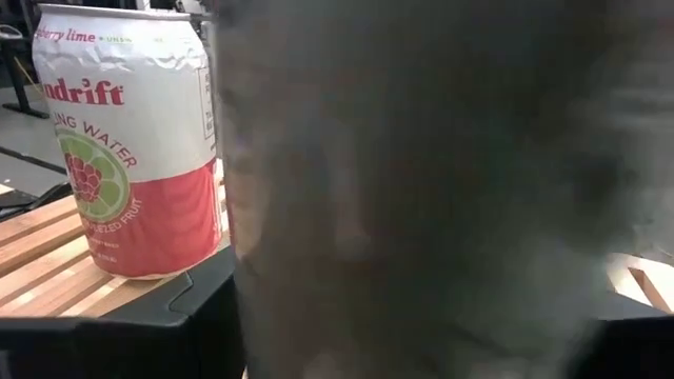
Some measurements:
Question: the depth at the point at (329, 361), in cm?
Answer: 5.8 cm.

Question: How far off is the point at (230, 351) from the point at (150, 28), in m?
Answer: 0.120 m.

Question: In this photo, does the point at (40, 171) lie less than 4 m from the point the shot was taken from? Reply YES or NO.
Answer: YES.

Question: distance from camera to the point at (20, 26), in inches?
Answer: 145.1 in.

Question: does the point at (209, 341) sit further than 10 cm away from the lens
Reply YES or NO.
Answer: NO.

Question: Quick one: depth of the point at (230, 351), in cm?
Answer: 7.5 cm.

